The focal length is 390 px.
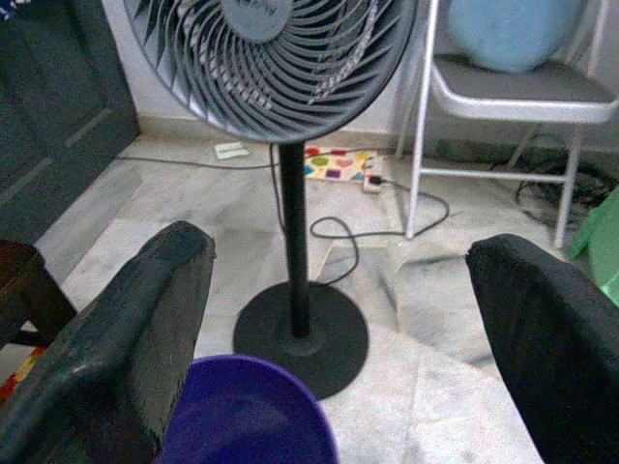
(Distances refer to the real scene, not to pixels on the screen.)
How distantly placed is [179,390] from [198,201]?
1161 mm

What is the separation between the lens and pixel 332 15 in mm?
332

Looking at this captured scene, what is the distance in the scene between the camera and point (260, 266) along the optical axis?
1.01 m

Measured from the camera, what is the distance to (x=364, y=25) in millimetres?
334

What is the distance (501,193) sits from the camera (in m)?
1.20

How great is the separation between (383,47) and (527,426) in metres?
0.33

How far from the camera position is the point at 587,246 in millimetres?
984

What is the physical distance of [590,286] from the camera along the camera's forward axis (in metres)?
0.07

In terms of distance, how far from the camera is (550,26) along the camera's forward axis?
0.91 meters

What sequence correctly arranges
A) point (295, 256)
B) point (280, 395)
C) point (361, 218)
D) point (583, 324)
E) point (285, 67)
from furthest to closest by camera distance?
1. point (361, 218)
2. point (295, 256)
3. point (280, 395)
4. point (285, 67)
5. point (583, 324)

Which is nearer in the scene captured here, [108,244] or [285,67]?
[285,67]

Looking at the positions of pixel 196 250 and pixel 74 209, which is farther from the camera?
pixel 74 209

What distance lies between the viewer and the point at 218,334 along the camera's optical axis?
0.87 metres

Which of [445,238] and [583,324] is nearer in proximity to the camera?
[583,324]

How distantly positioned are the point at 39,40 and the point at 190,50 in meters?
0.93

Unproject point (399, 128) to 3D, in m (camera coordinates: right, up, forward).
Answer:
(0.311, 0.339, 1.338)

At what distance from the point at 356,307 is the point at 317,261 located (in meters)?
0.18

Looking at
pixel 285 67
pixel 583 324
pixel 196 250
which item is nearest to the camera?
pixel 583 324

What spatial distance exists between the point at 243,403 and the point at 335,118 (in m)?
0.42

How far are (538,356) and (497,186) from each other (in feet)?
4.23

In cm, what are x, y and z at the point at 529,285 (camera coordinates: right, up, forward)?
(4.3, -1.1, 7.6)

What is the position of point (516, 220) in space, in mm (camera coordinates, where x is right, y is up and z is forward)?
(592, 21, 1117)

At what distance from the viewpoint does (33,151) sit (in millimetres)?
1044
